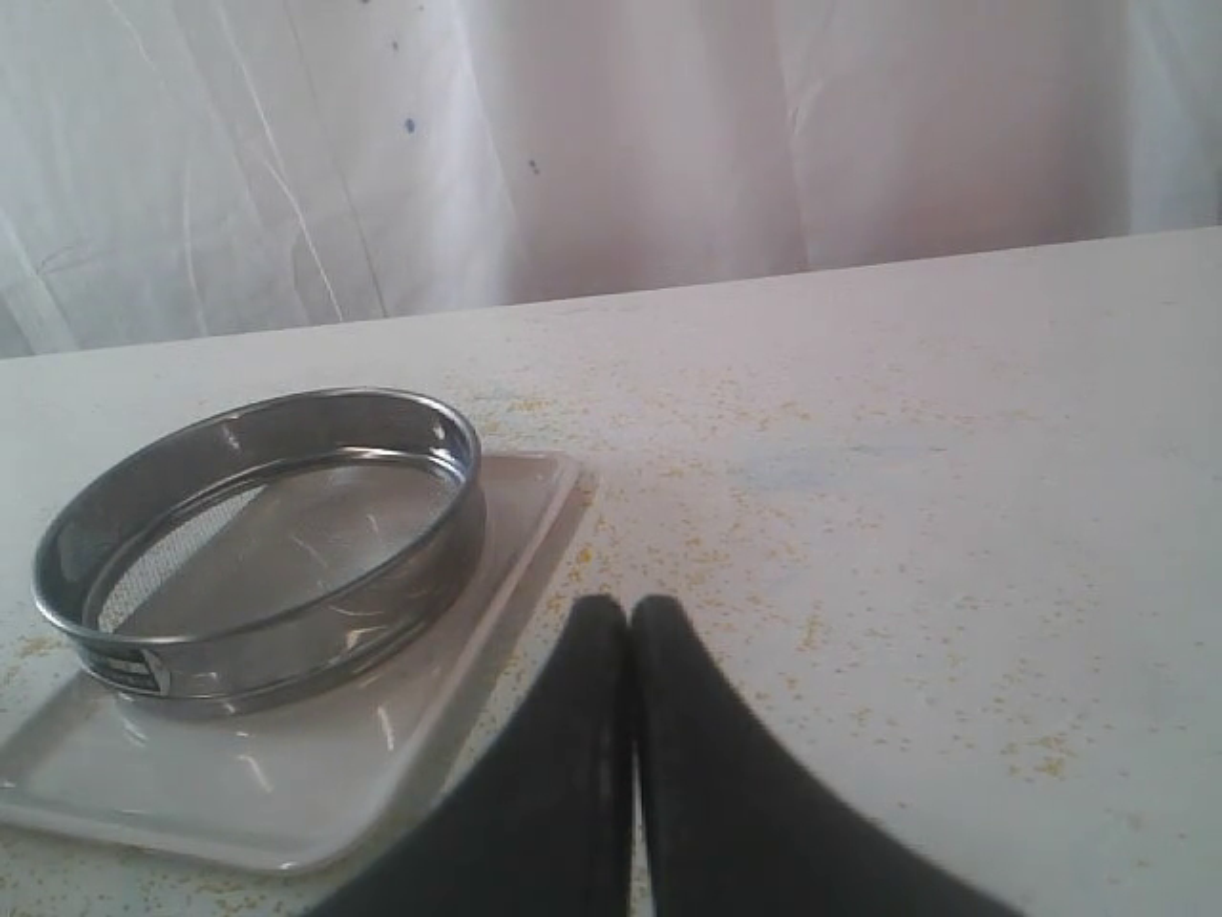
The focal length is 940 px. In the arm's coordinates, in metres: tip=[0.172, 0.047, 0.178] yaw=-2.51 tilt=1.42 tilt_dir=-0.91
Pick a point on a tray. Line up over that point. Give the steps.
Tray: pixel (289, 788)
Going straight down, the gripper lands: below the image
Offset right in the image ~ -0.151 m
Offset up in the image ~ 0.155 m
Image right, in the arm's axes = (cos(yaw), sin(yaw)) = (cos(-2.51), sin(-2.51)) = (-0.807, -0.590)
Image up, in the arm's axes = (-sin(yaw), cos(yaw)) = (0.590, -0.807)
Move = offset right * image right + offset up * image up = -0.151 * (-0.807, -0.590) + 0.155 * (0.590, -0.807) = (0.213, -0.036) m
Target = tip + move = (0.172, 0.047) + (0.213, -0.036) = (0.385, 0.011) m
Distance to move = sqrt(0.213**2 + (-0.036)**2) = 0.216 m
Lined up to begin with (within 0.02 m)? 0.216 >= 0.02, so no
